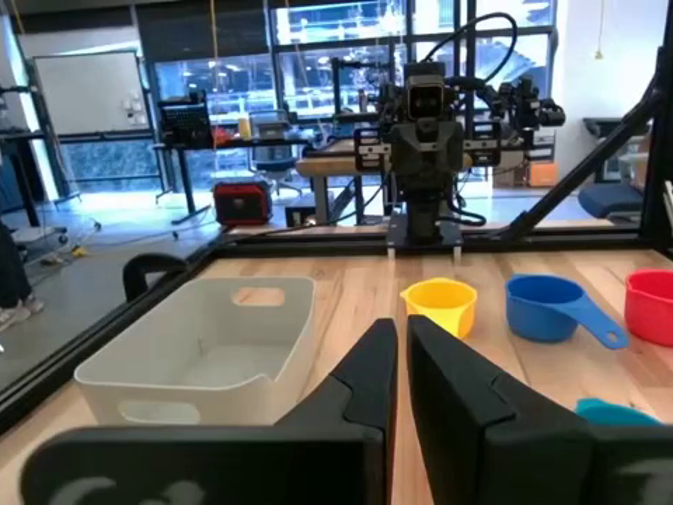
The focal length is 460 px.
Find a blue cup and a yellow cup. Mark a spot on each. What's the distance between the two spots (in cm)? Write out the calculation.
Blue cup: pixel (553, 306), depth ≈ 44.1 cm
Yellow cup: pixel (440, 299), depth ≈ 51.8 cm
Gap across the image ≈ 9.5 cm
Depth gap = 51.8 - 44.1 = 7.7 cm
Distance = sqrt(gap across the image^2 + depth gap^2) = sqrt(9.5^2 + 7.7^2) = 12.2 cm
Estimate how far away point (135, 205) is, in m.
5.074
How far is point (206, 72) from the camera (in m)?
4.519
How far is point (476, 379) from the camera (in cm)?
7.2
